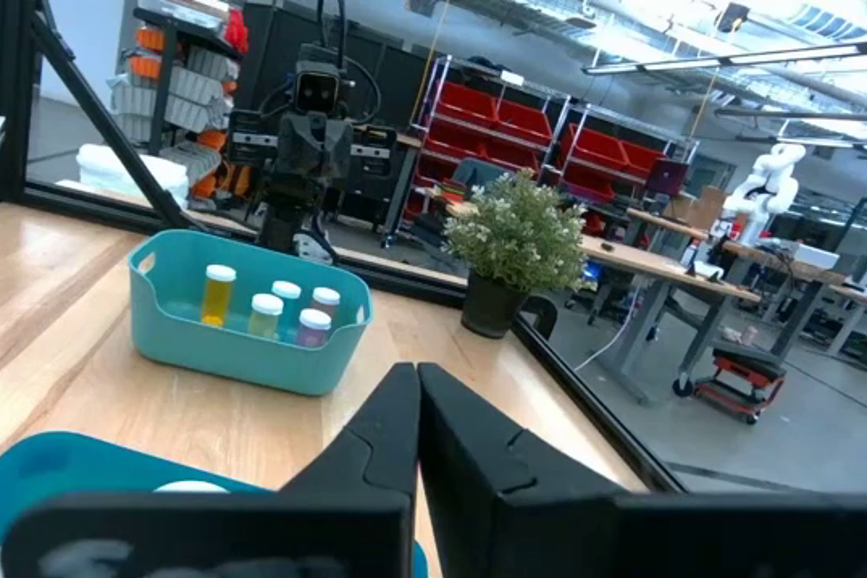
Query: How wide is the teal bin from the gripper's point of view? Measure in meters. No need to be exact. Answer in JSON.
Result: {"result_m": 0.18}
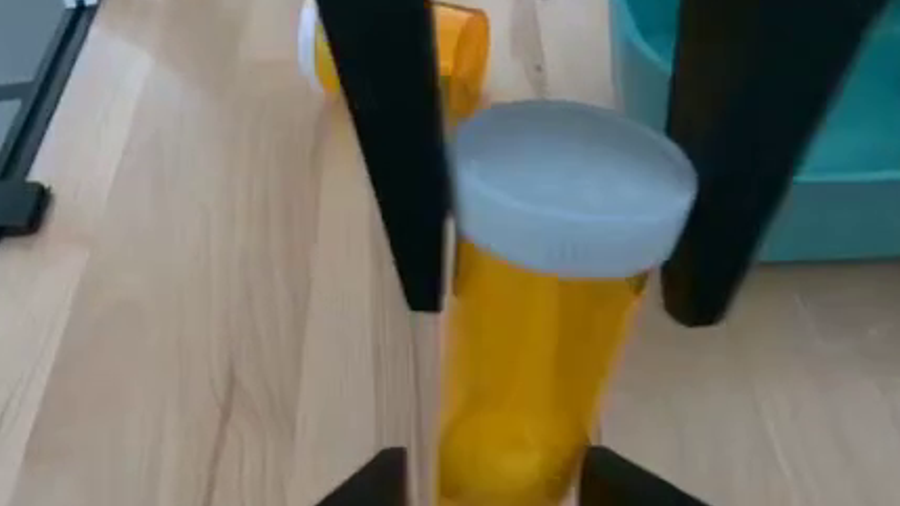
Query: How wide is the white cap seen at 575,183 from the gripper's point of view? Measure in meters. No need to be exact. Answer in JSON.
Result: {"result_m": 0.02}
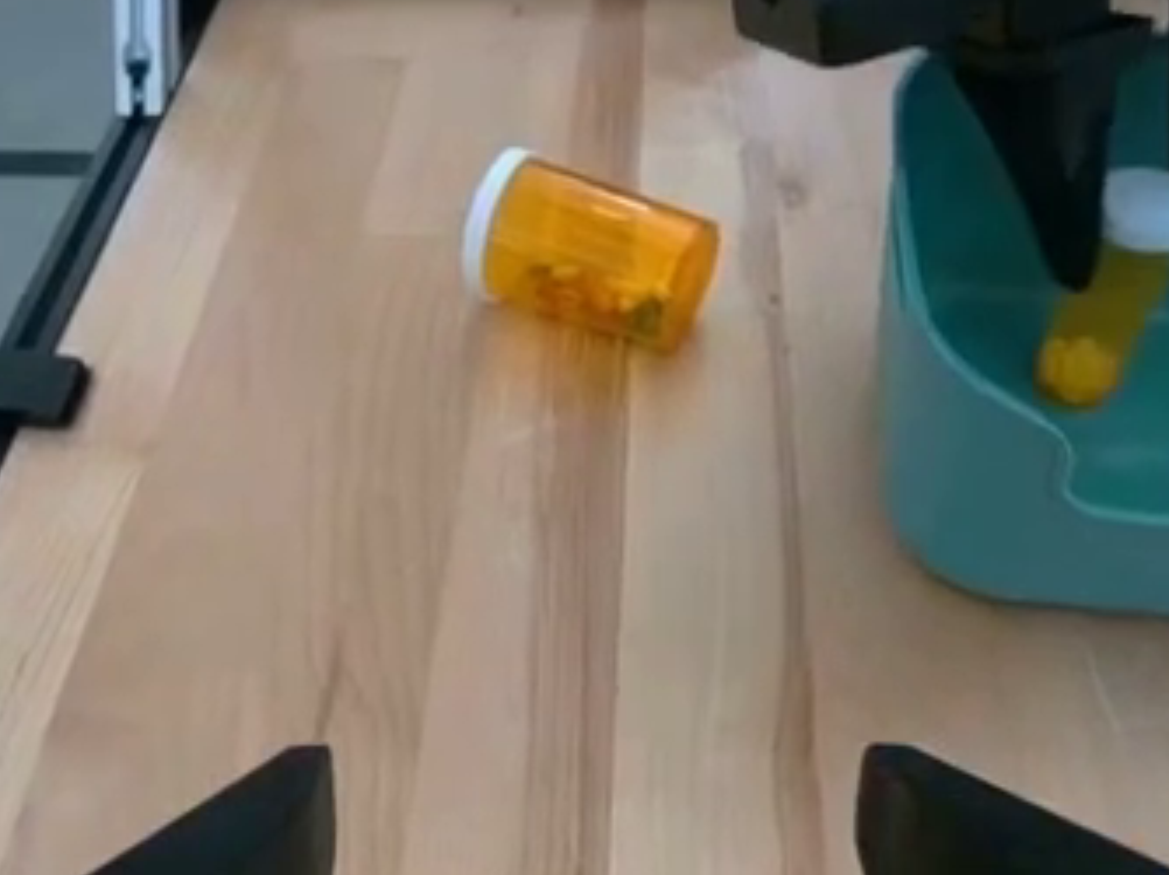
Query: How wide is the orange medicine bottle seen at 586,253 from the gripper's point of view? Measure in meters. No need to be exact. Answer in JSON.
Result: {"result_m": 0.04}
